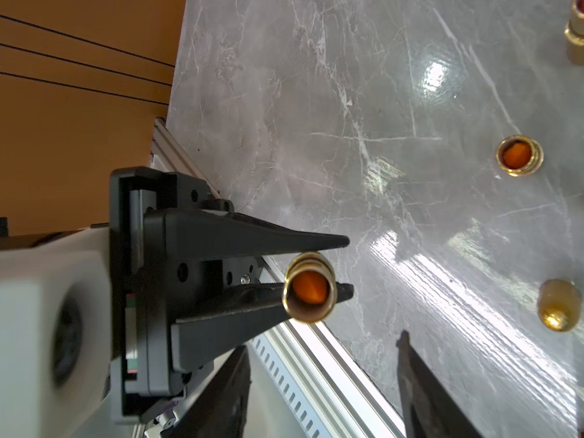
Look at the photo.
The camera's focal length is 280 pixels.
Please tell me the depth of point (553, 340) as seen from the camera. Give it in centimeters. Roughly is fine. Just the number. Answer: 16
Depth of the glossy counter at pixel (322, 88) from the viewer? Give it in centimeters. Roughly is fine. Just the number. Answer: 27
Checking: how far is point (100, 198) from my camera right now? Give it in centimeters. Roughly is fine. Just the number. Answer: 62
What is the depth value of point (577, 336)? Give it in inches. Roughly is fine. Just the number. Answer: 6
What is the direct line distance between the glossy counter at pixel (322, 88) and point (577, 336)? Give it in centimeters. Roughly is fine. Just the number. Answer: 26
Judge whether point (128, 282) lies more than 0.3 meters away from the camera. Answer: no
